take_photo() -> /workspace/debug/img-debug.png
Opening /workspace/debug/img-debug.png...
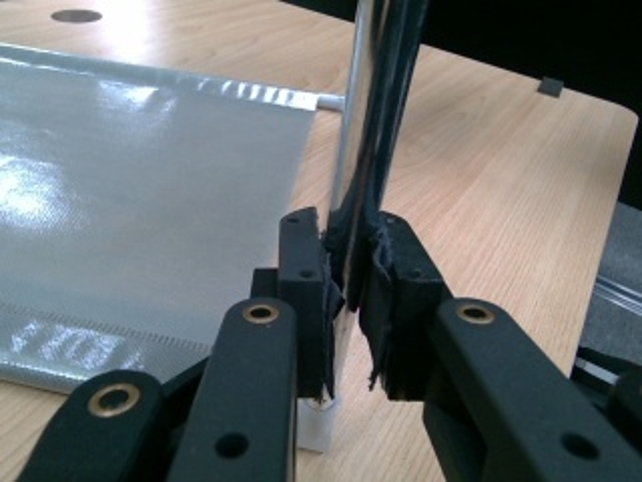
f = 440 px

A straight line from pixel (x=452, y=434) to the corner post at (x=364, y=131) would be 5.5 centimeters long.
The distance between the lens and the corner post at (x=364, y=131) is 8.2 centimeters.
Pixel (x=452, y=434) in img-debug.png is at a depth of 7.2 centimeters.
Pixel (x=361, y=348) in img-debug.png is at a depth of 17.3 centimeters.
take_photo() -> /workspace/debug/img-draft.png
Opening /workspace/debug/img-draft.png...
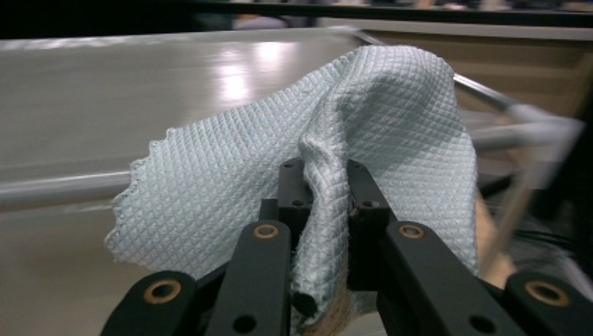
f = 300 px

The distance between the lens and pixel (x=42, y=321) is 26.6 centimeters.
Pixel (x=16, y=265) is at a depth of 31.5 centimeters.
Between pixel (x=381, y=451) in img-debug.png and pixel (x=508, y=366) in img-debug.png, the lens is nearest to pixel (x=508, y=366) in img-debug.png.
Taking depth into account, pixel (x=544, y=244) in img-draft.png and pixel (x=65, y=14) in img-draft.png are 205.7 centimeters apart.
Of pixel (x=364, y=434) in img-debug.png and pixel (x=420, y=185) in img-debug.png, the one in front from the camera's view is pixel (x=364, y=434) in img-debug.png.
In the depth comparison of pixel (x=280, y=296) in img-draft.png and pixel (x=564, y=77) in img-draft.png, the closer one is pixel (x=280, y=296) in img-draft.png.
